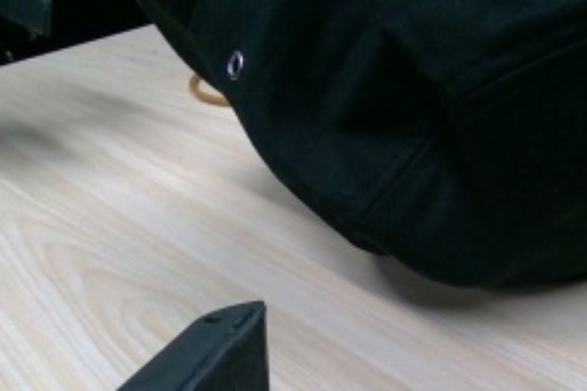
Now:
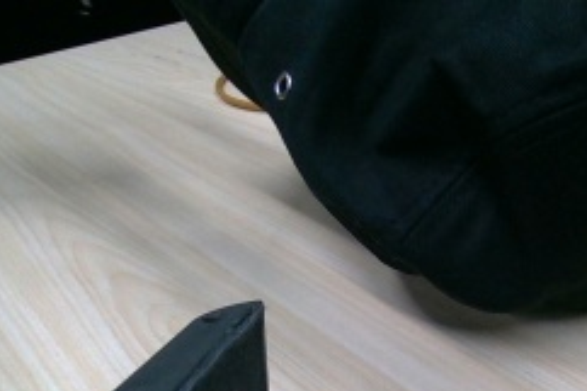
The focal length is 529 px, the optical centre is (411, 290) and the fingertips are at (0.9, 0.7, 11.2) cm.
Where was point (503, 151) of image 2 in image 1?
[458, 118]
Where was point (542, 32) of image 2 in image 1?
out of view
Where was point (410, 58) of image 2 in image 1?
[362, 31]
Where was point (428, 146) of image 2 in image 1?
[384, 120]
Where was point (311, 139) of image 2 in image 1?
[267, 119]
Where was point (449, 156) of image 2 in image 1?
[409, 130]
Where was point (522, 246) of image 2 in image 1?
[486, 217]
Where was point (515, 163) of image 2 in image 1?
[471, 130]
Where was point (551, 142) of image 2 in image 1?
[505, 105]
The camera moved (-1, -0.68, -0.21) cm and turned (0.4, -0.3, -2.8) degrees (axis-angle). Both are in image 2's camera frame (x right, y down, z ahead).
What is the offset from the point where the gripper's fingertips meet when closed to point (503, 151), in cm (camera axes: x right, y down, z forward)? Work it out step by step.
Same point in image 1: (458, 118)
Lens distortion: small
With the camera's turn undone = (458, 118) rotated by (-0.4, 0.3, 2.8) degrees = (469, 125)
Shift in x = 469 - 503 = -34 px
Pixels from centre = 469 - 411 = 58 px
Depth = (focal length × move right - pixels from centre × move ahead) / shift = (529 × (-1) - 58 × (-0.21)) / (-34) = (-529 - (-12.18)) / (-34) = -516.82 / (-34) = 15.2 cm
Right of the camera = (x - centre x) × depth / focal length = (503 - 411) × 15.2 / 529 = 2.6 cm
Down from the camera = (y - centre y) × depth / focal length = (151 - 290) × 15.2 / 529 = -4.0 cm
Offset = (right, down, depth) - fingertips = (2.6, -4.0, 15.2) - (0.9, 0.7, 11.2) = (1.7, -4.7, 4.0) cm
Is that point where the fingertips would close? no
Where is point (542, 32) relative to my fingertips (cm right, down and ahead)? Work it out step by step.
Same point in image 1: out of view, so can't triangulate
Depth by eye ≈ 14.6 cm
Right of the camera = (x - centre x) × depth / focal length = (542 - 411) × 14.6 / 529 = 3.6 cm
Down from the camera = (y - centre y) × depth / focal length = (32 - 290) × 14.6 / 529 = -7.1 cm
Offset = (right, down, depth) - fingertips = (3.6, -7.1, 14.6) - (0.9, 0.7, 11.2) = (2.7, -7.8, 3.4) cm
Is that point where the fingertips would close? no
